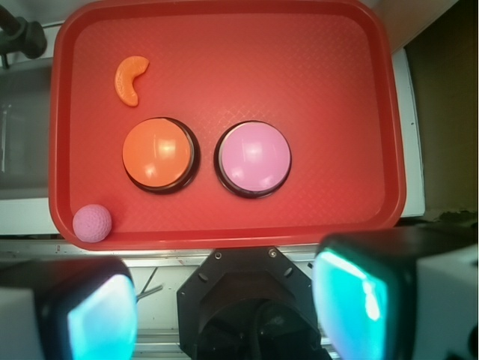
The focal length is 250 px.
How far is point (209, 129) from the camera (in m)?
0.290
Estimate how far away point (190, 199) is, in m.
0.286
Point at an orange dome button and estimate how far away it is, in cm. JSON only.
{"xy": [158, 154], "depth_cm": 25.0}
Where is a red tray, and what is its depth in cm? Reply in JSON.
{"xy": [224, 44], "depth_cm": 29.8}
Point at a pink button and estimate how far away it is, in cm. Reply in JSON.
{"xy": [254, 158], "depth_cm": 25.3}
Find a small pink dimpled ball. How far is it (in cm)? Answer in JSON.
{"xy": [91, 222], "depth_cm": 24.9}
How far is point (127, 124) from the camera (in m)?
0.290
